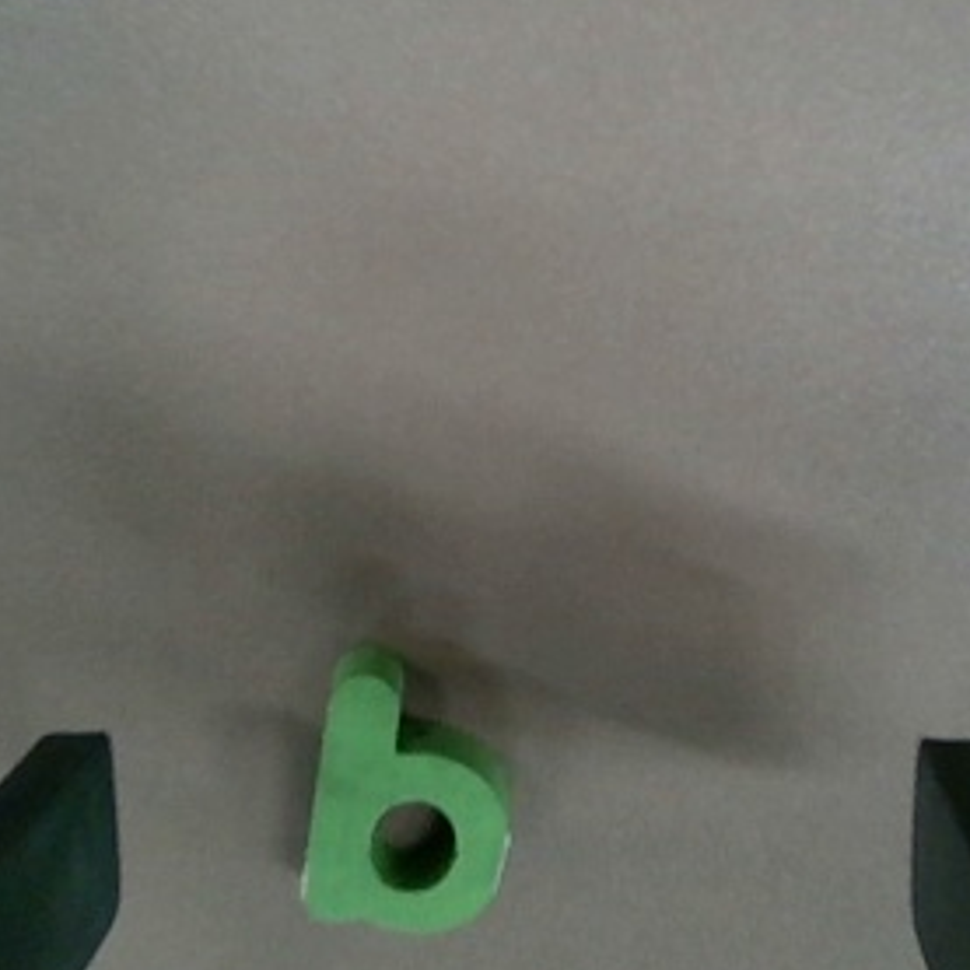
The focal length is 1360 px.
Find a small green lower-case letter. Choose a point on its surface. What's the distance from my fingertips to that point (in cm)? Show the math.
Where the fingertips would meet: at (514, 815), depth ≈ 16.4 cm
Small green lower-case letter: at (390, 768), depth ≈ 16.0 cm
Ahead = object depth − fingertip depth = 16.0 − 16.4 = -0.4 cm
Right of the fingertips ≈ -1.4 cm
Down from the fingertips ≈ -0.7 cm
Total distance = √(ahead² + right² + down²) = √((-0.4)² + (-1.4)² + (-0.7)²) = 1.6 cm
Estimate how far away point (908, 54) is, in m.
0.156
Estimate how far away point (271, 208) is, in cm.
15.6
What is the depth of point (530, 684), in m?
0.167
